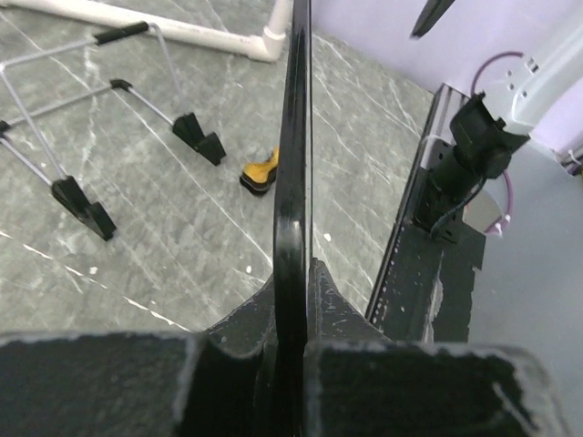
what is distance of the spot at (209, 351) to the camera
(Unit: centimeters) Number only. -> 4
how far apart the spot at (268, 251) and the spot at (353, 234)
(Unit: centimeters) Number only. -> 11
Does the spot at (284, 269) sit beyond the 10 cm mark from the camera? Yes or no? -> no
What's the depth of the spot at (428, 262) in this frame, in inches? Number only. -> 19
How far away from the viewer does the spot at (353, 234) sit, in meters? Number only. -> 0.48
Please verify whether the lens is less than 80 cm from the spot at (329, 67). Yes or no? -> yes
